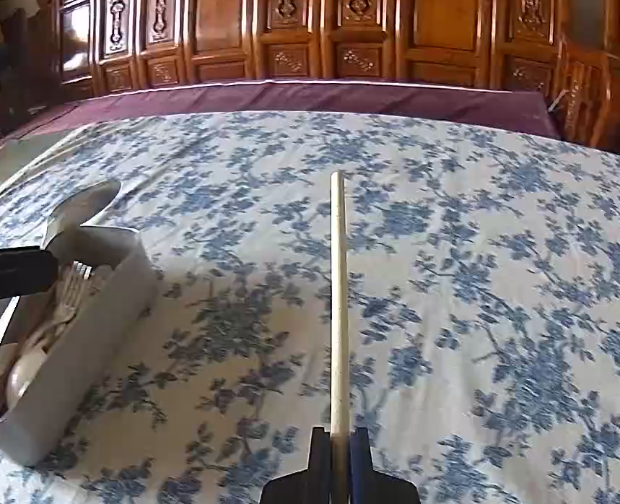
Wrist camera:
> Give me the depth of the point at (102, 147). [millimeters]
707 mm
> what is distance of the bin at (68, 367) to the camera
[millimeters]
273 mm
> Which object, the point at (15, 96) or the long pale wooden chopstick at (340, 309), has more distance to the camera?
The point at (15, 96)
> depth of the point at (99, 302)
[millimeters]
303 mm
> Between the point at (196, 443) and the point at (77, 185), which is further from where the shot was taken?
The point at (77, 185)
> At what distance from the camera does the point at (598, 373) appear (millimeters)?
262 mm
